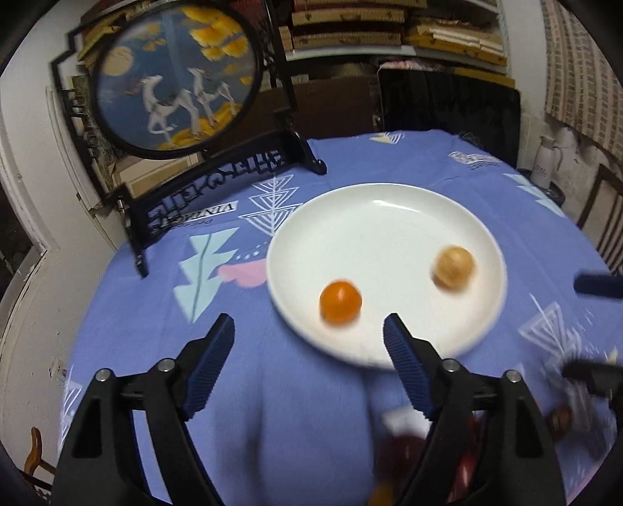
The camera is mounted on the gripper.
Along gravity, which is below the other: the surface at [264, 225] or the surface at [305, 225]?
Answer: surface at [264, 225]
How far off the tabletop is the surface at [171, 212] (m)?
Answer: 0.03
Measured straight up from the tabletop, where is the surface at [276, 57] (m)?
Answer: 0.24
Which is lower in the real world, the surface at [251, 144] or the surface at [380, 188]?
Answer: surface at [380, 188]
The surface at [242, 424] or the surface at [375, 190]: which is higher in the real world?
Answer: surface at [375, 190]
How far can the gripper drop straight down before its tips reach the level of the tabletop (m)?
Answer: 0.09
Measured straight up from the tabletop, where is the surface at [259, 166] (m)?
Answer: 0.03
